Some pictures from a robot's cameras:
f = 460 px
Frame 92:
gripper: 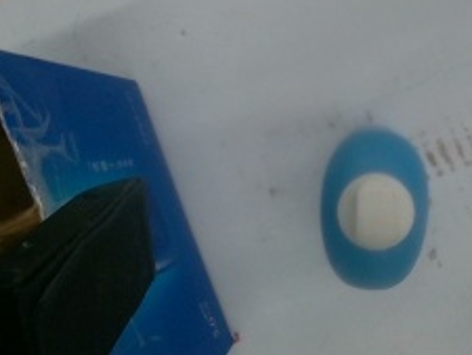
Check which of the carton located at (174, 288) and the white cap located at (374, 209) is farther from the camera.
The carton is deeper.

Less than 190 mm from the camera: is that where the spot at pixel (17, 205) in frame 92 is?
No

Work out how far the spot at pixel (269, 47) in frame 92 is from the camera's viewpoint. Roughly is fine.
It's about 381 mm away.

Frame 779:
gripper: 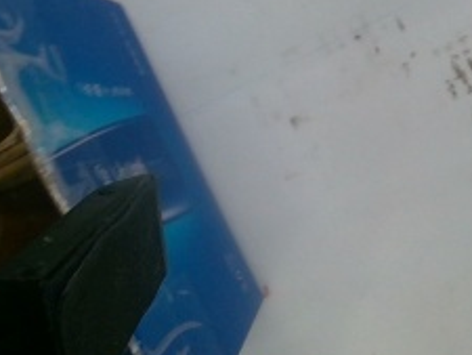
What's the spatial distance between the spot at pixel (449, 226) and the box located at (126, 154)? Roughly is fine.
Around 234 mm, point to point.

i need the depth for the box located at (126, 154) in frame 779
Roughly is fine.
Maybe 259 mm.

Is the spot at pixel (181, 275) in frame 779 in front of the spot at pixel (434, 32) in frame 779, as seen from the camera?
Yes

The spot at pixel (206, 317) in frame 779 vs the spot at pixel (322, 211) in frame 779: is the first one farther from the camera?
No

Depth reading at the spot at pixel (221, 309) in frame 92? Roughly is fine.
Approximately 411 mm.

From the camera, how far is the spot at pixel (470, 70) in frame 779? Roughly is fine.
Roughly 302 mm from the viewpoint.

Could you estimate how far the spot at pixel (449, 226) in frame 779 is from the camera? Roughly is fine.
Somewhere near 324 mm.

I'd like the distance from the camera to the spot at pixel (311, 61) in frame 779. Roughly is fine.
The spot at pixel (311, 61) in frame 779 sits about 325 mm away.

